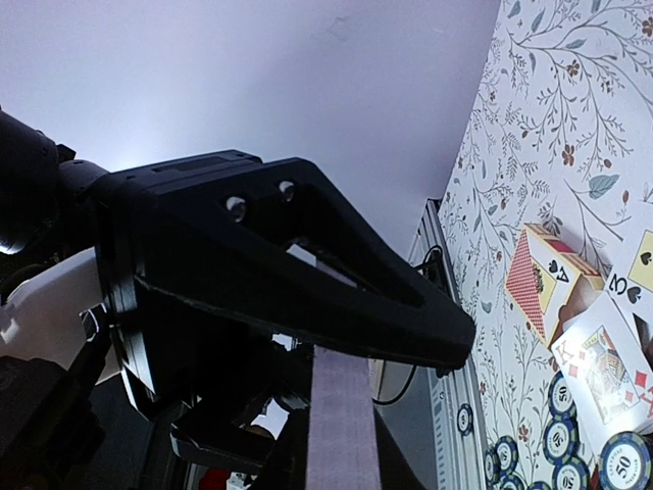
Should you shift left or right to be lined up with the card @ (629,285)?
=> right
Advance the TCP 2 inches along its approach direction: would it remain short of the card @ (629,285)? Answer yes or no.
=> Yes
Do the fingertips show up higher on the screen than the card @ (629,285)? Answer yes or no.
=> No
